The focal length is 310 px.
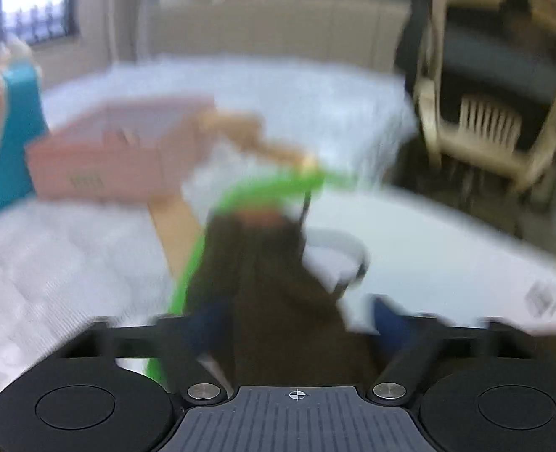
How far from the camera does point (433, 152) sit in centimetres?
84.4

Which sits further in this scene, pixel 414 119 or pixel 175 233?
pixel 414 119

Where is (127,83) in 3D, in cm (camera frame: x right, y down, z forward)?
(-53.2, -49.9, 95.3)

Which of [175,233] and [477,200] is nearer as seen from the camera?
[175,233]

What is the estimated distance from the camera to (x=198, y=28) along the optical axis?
1573 mm

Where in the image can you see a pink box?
[118,152]

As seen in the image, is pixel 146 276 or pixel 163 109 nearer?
pixel 146 276

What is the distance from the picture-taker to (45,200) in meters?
0.340

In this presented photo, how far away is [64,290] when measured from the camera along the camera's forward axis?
0.217 metres

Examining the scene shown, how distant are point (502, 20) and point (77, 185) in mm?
975

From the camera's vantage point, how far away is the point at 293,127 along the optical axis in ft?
1.686

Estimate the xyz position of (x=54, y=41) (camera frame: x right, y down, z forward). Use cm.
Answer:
(-153.8, -125.3, 149.5)

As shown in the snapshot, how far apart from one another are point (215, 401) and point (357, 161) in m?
0.411

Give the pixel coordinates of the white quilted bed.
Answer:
[43, 265]

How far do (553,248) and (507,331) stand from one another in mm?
1649

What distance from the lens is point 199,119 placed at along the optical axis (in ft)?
1.276

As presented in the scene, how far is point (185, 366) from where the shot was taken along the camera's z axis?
7.3 cm

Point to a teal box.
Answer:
[4, 147]

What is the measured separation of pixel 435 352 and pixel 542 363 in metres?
0.032

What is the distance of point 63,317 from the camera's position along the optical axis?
0.637 feet
